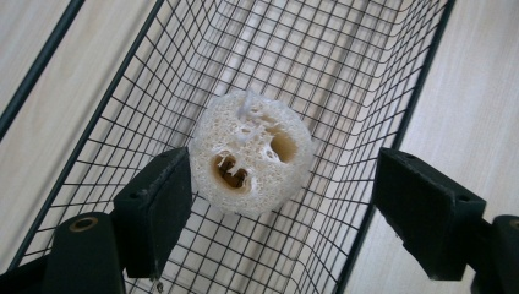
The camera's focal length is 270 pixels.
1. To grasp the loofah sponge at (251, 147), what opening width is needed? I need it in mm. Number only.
58
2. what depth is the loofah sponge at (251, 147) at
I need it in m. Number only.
0.130
